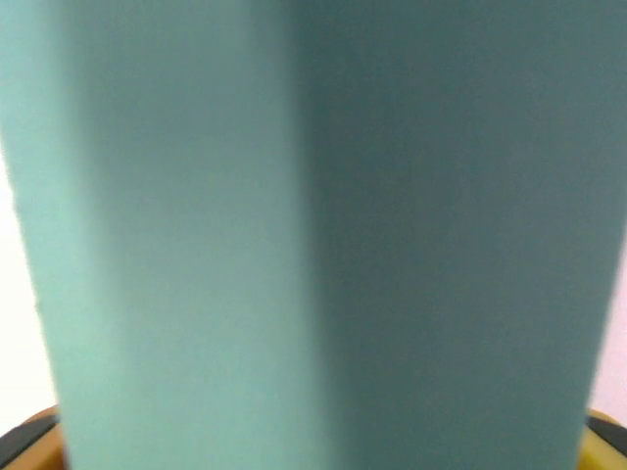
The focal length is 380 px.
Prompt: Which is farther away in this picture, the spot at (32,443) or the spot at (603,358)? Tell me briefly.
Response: The spot at (603,358) is the more distant one.

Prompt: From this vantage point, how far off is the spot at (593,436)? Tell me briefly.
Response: Close to 58 millimetres.

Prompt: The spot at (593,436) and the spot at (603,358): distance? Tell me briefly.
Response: Looks like 137 millimetres.

